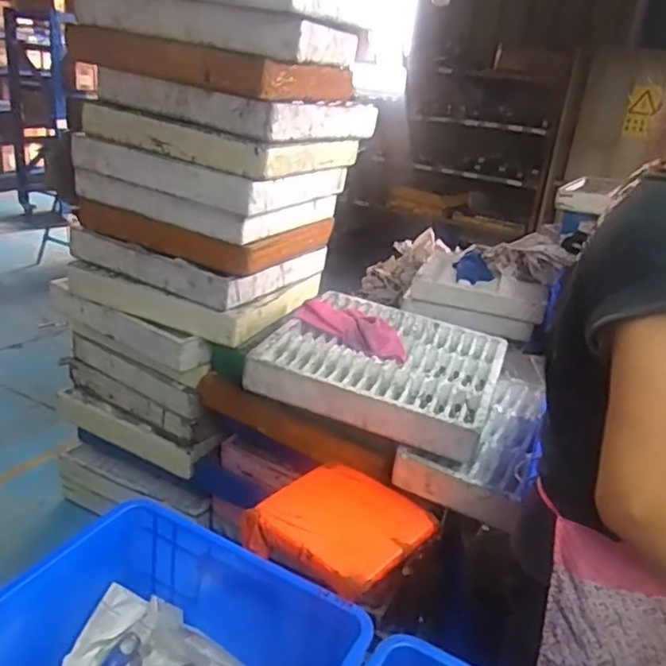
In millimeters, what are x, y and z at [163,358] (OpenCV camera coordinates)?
(-444, 66, 1641)

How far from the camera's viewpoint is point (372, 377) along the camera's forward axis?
1452 mm

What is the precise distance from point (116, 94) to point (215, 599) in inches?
48.61

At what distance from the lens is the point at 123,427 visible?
1876 millimetres

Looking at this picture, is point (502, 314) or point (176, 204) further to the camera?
point (502, 314)

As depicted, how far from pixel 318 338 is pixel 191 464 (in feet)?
1.75

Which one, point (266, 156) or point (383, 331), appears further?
point (383, 331)

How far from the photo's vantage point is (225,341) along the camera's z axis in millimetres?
1603

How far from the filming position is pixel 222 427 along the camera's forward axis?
172.9 centimetres

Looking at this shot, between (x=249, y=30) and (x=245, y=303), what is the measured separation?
2.118 ft

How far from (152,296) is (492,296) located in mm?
1329

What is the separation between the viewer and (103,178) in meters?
1.58

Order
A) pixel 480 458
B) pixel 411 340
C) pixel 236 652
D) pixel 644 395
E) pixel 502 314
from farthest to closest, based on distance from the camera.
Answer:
pixel 502 314 → pixel 411 340 → pixel 480 458 → pixel 236 652 → pixel 644 395

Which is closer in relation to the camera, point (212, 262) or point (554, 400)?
point (554, 400)

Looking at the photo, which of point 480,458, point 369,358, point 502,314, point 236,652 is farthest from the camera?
point 502,314

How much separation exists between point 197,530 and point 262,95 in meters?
0.96

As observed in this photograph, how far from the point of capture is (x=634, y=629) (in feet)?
2.45

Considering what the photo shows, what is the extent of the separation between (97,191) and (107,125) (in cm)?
17.9

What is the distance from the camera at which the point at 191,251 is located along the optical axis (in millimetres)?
1602

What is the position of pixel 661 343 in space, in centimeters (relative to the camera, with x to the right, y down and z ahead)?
(33.2, 1.1, 63.4)

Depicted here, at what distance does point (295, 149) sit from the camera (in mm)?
1506

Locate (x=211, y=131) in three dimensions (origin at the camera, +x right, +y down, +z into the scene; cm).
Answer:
(-28.0, -46.6, 145.0)

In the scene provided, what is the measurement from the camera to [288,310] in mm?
1810
